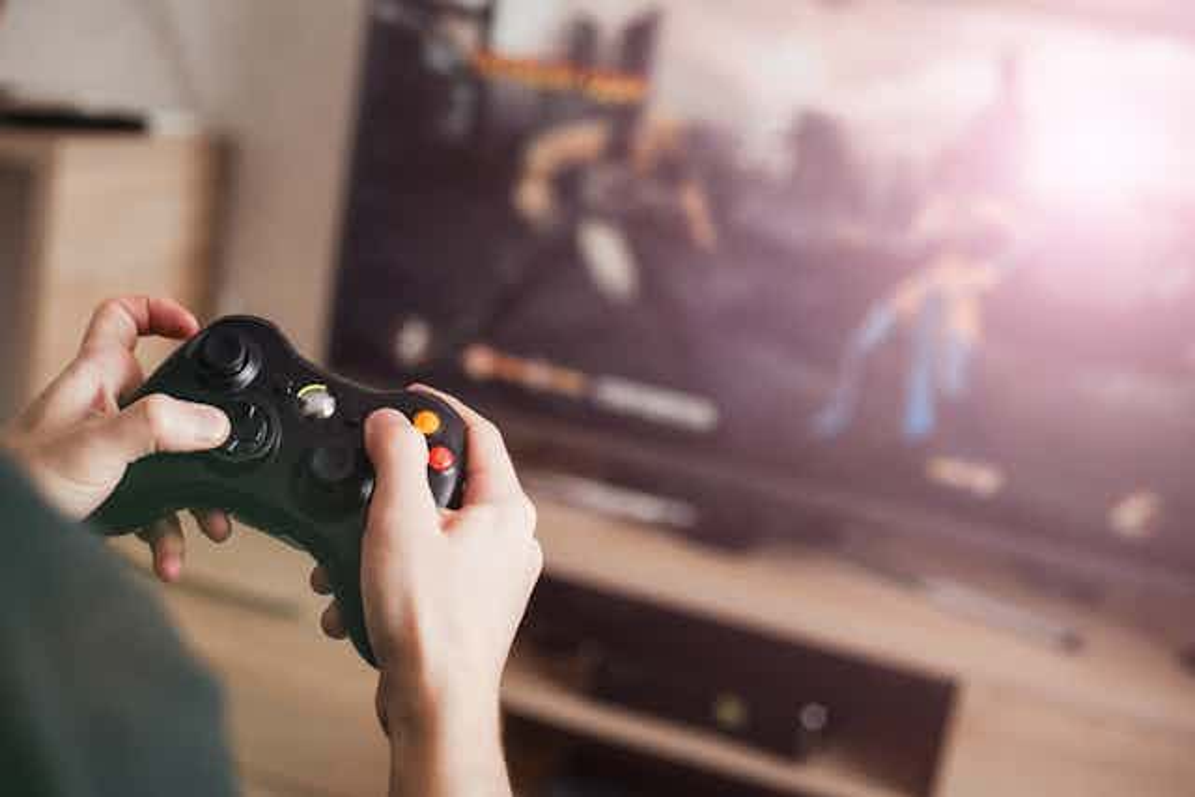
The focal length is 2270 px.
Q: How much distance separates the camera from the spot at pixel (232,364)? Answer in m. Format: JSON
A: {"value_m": 0.918}
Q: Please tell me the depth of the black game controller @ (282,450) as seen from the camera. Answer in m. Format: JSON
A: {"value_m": 0.907}
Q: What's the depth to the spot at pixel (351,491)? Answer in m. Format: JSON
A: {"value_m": 0.869}
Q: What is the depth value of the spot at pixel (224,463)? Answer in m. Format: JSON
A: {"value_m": 0.895}
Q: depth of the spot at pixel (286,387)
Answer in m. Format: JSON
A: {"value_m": 0.932}
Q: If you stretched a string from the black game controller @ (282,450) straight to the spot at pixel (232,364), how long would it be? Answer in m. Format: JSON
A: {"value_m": 0.042}
